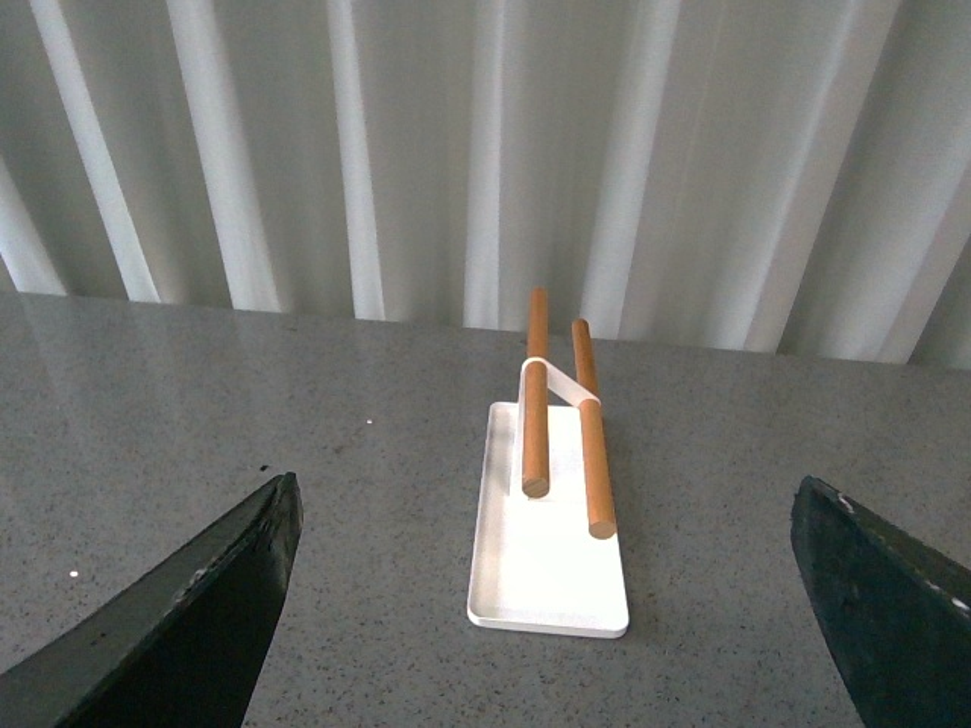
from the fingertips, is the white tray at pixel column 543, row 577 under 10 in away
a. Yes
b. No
b
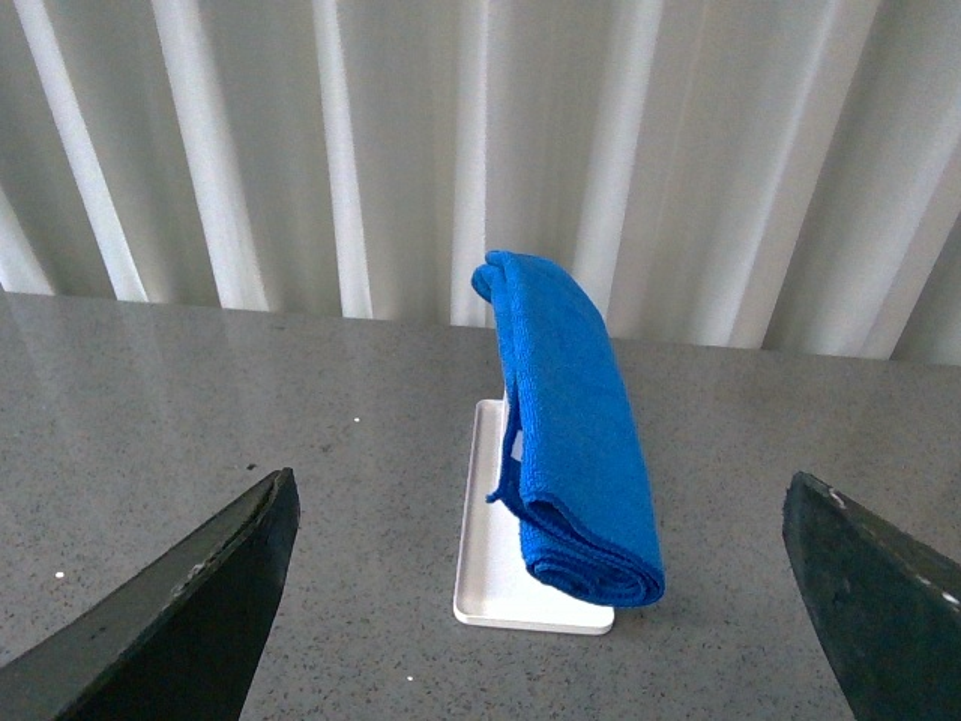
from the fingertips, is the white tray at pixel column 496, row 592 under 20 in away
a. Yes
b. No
a
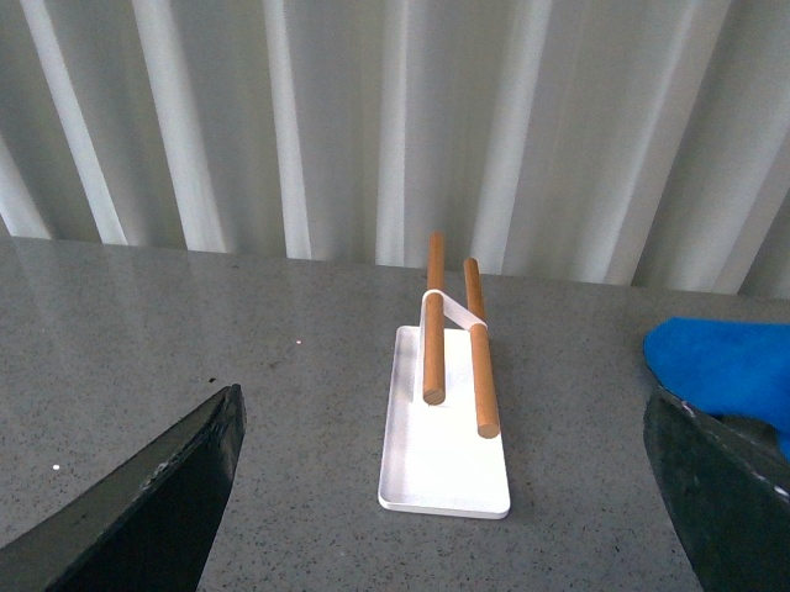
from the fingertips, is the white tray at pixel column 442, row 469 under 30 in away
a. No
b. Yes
b
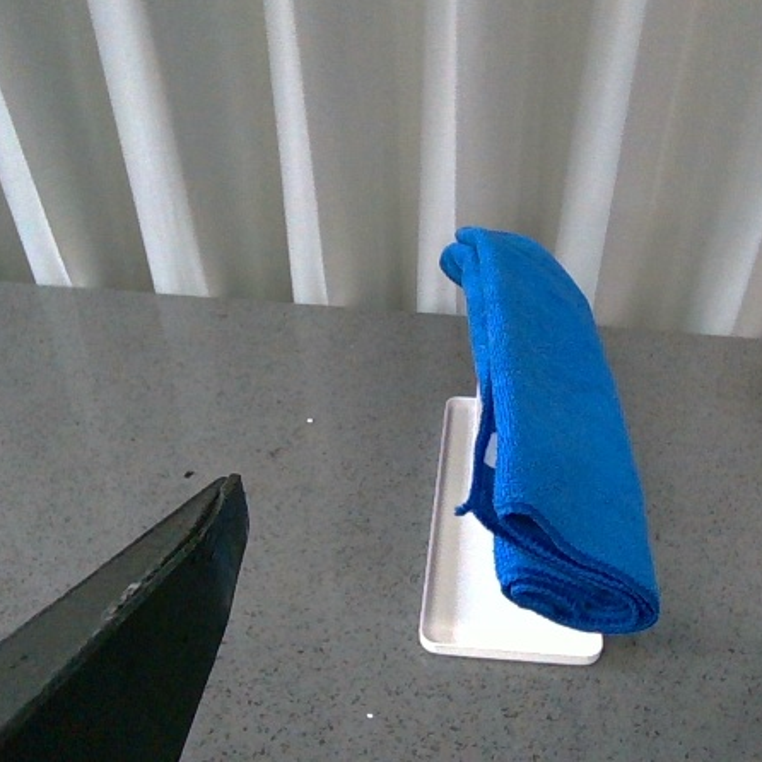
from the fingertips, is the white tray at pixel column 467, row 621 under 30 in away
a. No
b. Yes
b
